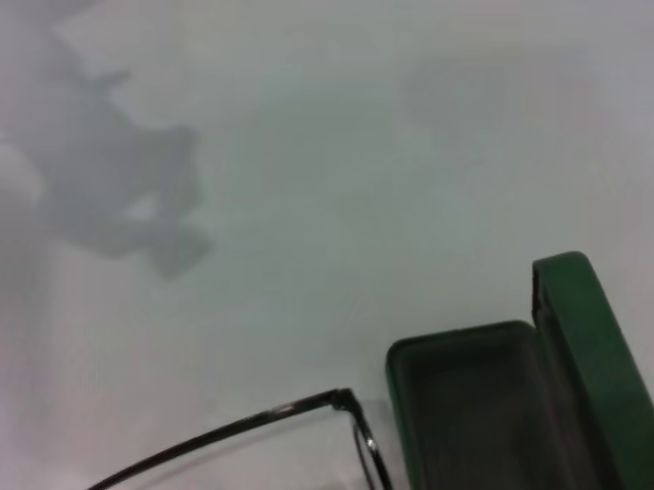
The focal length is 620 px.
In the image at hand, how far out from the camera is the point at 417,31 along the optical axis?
318mm

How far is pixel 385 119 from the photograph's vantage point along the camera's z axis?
0.29 m

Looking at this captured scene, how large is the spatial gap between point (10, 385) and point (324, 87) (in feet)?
0.62

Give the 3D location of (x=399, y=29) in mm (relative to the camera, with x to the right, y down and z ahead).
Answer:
(33, -111, 318)

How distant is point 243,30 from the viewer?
12.50 inches

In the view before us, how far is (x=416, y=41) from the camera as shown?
31.5cm

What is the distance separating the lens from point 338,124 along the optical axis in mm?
293

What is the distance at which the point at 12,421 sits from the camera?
0.23 m

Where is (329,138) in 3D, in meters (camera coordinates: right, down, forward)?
(-0.002, -0.051, 0.289)

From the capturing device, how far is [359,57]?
0.31m

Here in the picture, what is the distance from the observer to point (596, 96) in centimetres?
30.4

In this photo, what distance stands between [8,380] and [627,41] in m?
0.33

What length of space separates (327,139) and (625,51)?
0.525 ft

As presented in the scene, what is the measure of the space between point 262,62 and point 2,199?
13.5cm
